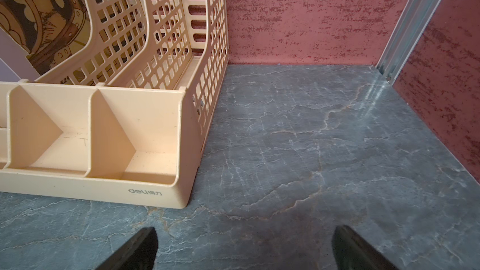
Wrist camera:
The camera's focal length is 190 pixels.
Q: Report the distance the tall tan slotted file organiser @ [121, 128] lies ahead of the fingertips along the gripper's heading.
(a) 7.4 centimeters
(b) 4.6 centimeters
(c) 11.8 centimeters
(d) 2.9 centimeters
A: c
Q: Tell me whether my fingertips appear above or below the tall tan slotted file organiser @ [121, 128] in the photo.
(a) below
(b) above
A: a
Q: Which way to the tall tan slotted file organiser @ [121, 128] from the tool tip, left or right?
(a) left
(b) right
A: a
